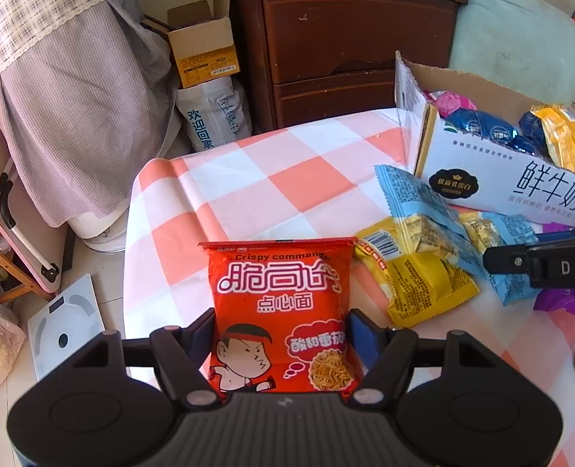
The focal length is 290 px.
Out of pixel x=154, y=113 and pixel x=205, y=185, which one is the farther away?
Pixel x=154, y=113
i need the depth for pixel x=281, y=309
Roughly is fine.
5 inches
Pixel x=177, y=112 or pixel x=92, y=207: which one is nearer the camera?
Pixel x=92, y=207
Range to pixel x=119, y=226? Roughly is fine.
22 inches
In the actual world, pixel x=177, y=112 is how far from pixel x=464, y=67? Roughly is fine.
26 inches
